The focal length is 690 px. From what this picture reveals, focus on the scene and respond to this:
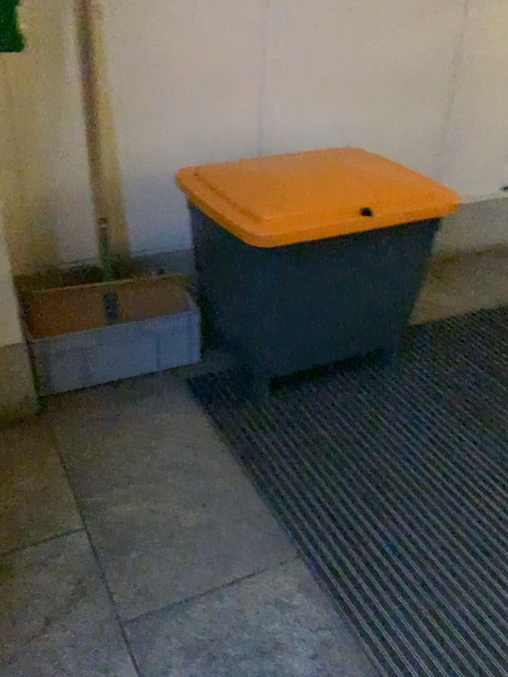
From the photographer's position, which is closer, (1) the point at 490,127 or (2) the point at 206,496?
(2) the point at 206,496

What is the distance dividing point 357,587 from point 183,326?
1.14 m

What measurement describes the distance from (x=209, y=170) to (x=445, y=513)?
4.51ft

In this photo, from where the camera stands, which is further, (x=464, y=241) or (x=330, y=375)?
(x=464, y=241)

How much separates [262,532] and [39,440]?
2.58 feet

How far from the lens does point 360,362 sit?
2.60 m

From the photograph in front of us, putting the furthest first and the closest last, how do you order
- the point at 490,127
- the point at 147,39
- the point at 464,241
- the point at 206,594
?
the point at 464,241
the point at 490,127
the point at 147,39
the point at 206,594

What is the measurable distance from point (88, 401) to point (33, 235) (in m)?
0.64

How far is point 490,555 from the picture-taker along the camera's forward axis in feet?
6.11

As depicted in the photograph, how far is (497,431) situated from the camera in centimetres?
232

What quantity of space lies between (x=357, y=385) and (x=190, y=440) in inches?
26.2

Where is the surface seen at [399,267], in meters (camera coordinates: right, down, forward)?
(0.49, -0.24, 2.32)

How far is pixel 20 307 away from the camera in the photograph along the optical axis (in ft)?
7.21

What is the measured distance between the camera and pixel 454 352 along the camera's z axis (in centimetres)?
274

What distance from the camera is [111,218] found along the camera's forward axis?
2.42 m

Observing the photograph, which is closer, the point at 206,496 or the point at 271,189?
the point at 206,496

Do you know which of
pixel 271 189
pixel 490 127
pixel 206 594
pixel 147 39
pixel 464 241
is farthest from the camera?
pixel 464 241

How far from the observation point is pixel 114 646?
1591 mm

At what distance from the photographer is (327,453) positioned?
7.23 ft

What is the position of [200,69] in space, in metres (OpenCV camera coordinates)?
(-0.19, -0.96, 2.46)

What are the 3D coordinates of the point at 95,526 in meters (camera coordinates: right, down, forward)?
(-0.43, 0.51, 1.91)

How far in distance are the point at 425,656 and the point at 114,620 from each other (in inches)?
28.6

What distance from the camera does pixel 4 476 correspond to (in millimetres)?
2061
